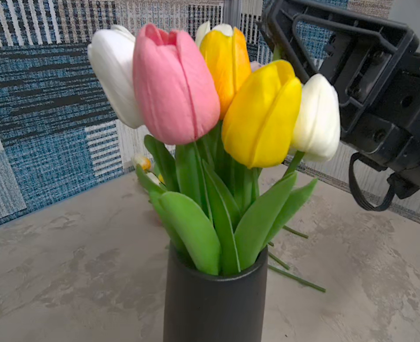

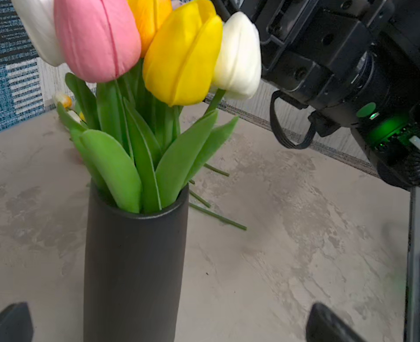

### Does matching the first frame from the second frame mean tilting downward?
No.

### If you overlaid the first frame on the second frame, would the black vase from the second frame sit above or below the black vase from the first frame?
Above.

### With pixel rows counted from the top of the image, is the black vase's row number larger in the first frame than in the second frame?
Yes.

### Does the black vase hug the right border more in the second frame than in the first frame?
No.

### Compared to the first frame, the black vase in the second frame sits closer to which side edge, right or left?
Left.

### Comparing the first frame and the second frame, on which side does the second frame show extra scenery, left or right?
Right.

